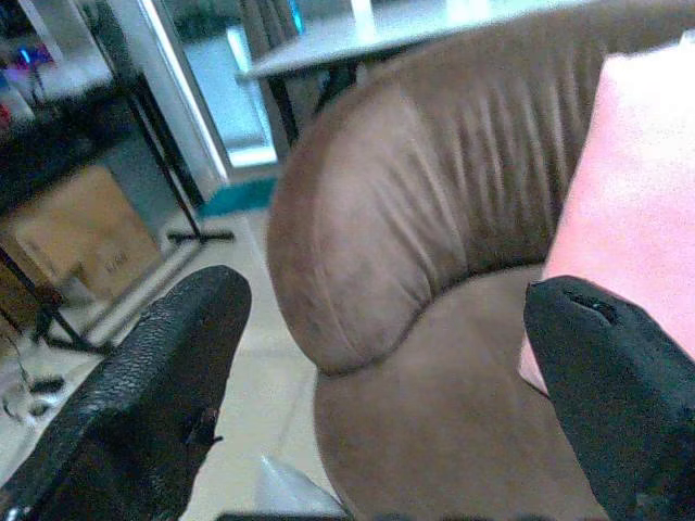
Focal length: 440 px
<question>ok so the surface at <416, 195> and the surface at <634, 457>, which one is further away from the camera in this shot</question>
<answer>The surface at <416, 195>.</answer>
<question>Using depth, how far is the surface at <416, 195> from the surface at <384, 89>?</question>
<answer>About 175 millimetres.</answer>
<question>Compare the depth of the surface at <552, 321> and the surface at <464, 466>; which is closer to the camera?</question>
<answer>The surface at <552, 321>.</answer>
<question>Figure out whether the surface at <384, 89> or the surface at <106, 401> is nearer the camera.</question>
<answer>The surface at <106, 401>.</answer>
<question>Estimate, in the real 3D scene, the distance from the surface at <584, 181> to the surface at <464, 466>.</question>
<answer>About 333 millimetres.</answer>
